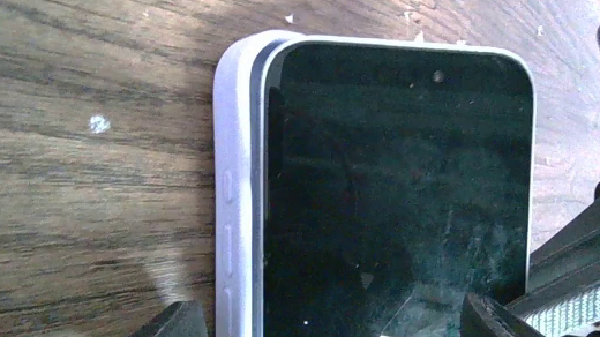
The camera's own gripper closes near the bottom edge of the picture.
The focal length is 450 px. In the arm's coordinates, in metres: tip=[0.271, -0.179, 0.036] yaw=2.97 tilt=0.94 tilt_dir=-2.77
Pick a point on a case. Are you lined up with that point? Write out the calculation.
Case: pixel (234, 229)
Where the gripper would land if it went straight down: (305, 318)
Error right in the image ≈ -0.012 m
Error up in the image ≈ 0.020 m
Image right, in the arm's axes = (cos(yaw), sin(yaw)) = (cos(2.97), sin(2.97)) = (-0.985, 0.171)
Image up, in the arm's axes = (-sin(yaw), cos(yaw)) = (-0.171, -0.985)
Move = error right × image right + error up × image up = -0.012 × (-0.985, 0.171) + 0.020 × (-0.171, -0.985) = (0.008, -0.022) m
Target = tip + move = (0.271, -0.179) + (0.008, -0.022) = (0.279, -0.201) m
Distance to move = √(0.008² + (-0.022)²) = 0.023 m
Lined up (within 0.02 m)? 0.023 ≥ 0.02, so no
